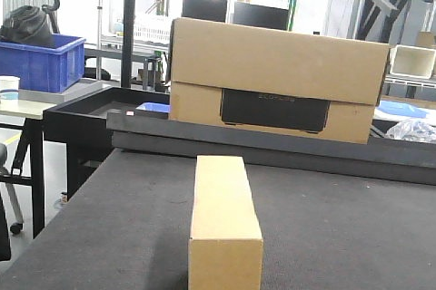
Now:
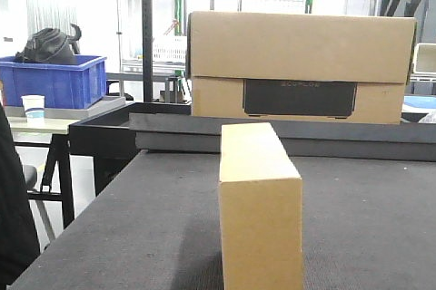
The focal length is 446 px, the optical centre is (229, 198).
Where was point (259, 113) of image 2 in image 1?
[235, 122]
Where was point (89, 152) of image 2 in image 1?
[62, 139]
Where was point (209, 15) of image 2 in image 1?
[193, 24]
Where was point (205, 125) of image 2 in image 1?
[182, 130]
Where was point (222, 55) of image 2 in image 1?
[202, 64]
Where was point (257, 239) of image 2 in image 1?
[221, 288]
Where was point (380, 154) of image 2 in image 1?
[346, 170]
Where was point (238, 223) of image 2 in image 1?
[205, 274]
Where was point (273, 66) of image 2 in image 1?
[252, 78]
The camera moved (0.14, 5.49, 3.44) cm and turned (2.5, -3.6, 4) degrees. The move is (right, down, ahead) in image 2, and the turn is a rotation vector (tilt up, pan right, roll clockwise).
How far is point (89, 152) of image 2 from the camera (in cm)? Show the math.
Same point in image 1: (62, 139)
Lens distortion: small
Corrected for the turn = (62, 139) rotated by (-2.5, 3.6, -4) degrees = (91, 170)
Shift in y = 170 - 152 = 18 px
Pixels from centre = 170 - 198 = -28 px
Depth = (focal length * move down - pixels from centre * move ahead) / shift = (446 * 5.49 - (-28) * 3.44) / 18 = (2448.54 - (-96.32)) / 18 = 2544.86 / 18 = 141.4 cm
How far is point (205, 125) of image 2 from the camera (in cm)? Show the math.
Same point in image 1: (182, 130)
Lens distortion: small
Corrected for the turn = (182, 130) rotated by (-2.5, 3.6, -4) degrees = (206, 152)
Shift in y = 152 - 125 = 27 px
Pixels from centre = 152 - 198 = -46 px
Depth = (focal length * move down - pixels from centre * move ahead) / shift = (446 * 5.49 - (-46) * 3.44) / 27 = (2448.54 - (-158.24)) / 27 = 2606.78 / 27 = 96.5 cm
